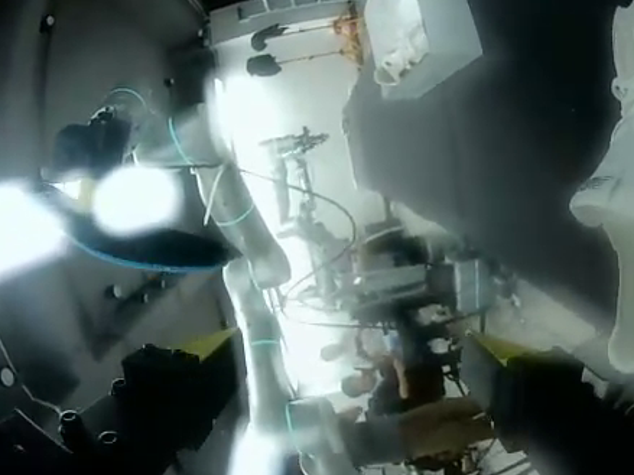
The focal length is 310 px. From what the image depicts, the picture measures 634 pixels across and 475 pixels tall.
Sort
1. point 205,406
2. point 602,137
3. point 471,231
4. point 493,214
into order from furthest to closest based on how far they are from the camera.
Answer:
point 471,231 → point 493,214 → point 602,137 → point 205,406

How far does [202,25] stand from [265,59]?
1.595m

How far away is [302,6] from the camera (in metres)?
4.023

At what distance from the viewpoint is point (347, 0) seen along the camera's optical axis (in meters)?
3.948

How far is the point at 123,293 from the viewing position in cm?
247.7

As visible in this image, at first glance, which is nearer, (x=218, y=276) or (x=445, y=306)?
(x=445, y=306)

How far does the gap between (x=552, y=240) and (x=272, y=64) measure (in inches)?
186.68

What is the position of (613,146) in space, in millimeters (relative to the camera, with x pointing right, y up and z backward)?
(187, 58, -119)

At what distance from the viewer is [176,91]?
437.6 centimetres

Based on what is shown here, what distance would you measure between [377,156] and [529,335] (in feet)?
4.754

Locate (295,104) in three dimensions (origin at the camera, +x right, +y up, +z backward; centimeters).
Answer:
(-37.8, 204.1, -440.9)

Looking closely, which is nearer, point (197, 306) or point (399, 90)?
point (399, 90)

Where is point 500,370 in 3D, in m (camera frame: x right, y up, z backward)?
(0.052, -0.040, -0.071)

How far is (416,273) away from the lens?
2.272 m

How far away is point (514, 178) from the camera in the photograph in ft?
1.317

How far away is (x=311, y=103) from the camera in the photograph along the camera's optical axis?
4401 mm

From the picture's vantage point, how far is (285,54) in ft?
14.009

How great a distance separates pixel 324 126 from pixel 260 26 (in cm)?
212.0

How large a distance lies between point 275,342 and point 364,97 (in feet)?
4.336

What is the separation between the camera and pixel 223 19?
4.137m

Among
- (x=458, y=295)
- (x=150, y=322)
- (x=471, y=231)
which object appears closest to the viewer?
(x=471, y=231)

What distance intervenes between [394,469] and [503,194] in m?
4.990

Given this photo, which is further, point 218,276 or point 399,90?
point 218,276
